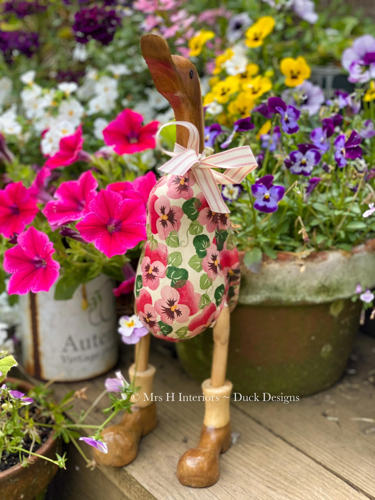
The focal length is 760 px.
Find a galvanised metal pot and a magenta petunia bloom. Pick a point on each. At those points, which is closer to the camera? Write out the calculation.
Galvanised metal pot: pixel (70, 332), depth ≈ 97.3 cm
Magenta petunia bloom: pixel (113, 223), depth ≈ 76.8 cm
Compare the depths: 76.8 < 97.3
Answer: magenta petunia bloom
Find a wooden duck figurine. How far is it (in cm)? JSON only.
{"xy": [182, 283], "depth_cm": 74.7}
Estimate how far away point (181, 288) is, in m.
0.748
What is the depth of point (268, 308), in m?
0.877
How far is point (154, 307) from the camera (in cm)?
75.7
